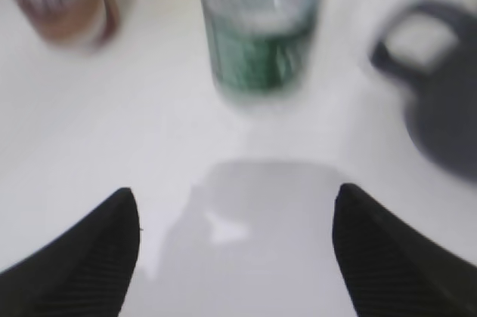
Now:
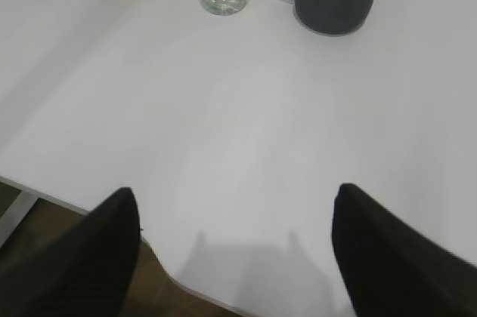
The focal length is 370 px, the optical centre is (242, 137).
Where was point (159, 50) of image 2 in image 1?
hidden
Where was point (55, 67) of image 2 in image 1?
out of view
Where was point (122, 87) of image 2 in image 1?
hidden
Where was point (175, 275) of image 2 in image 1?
out of view
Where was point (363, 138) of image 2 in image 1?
out of view
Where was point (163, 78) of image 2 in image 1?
hidden
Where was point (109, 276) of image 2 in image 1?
on the gripper
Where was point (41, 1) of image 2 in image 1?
out of view
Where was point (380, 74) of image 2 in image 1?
out of view
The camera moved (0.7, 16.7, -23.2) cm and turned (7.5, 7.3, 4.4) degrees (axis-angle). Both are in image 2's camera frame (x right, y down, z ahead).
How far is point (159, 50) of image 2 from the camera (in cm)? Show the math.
Match in image 1: hidden, so can't triangulate
Depth by eye ≈ 41.3 cm
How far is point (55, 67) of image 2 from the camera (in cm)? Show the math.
Match in image 1: out of view, so can't triangulate
Depth by eye ≈ 39.8 cm
